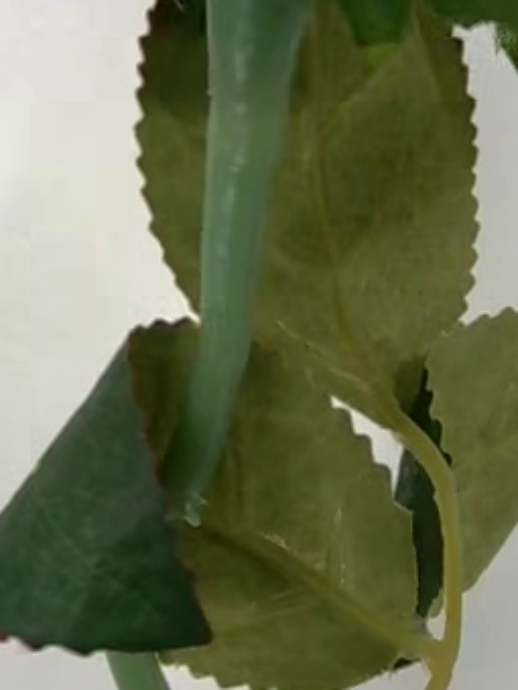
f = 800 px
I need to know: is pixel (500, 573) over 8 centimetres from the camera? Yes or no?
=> Yes.
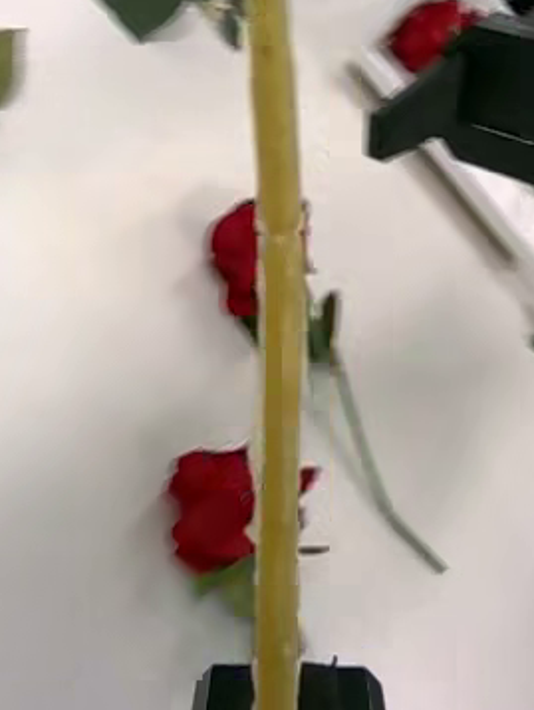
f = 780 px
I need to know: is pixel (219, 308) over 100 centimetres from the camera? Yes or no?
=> No.
